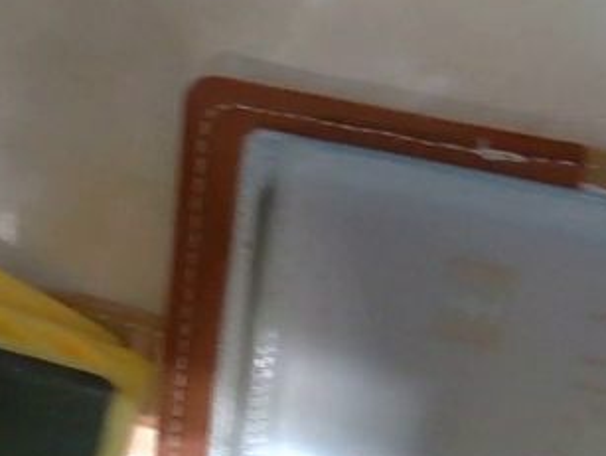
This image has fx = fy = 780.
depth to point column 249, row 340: 12.3 centimeters.
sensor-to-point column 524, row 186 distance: 10.5 centimeters.
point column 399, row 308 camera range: 10.5 centimeters.
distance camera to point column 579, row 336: 10.2 centimeters.
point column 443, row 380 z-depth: 10.5 centimeters.
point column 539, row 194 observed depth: 10.4 centimeters.
